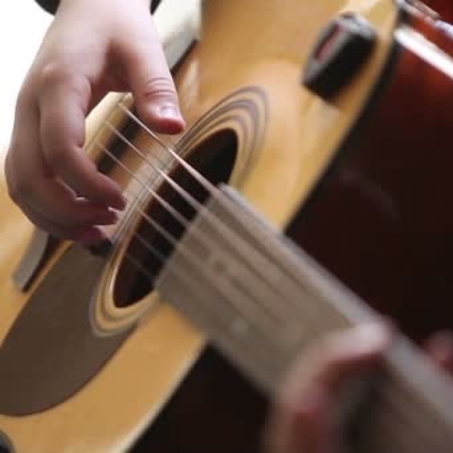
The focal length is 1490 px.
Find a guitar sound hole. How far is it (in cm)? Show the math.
Pixel: (143, 254)
Edges: (115, 303), (229, 130)
Span in pixels = √((229 - 115)² + (303 - 130)²) = 207 px
Actual span ≈ 9.8 cm
Depth = focal length · actual span / span in pixels = 1490 · 9.8 / 207 = 70.5 cm
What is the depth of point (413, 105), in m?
0.583
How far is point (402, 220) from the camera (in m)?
0.574
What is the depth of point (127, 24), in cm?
75.3
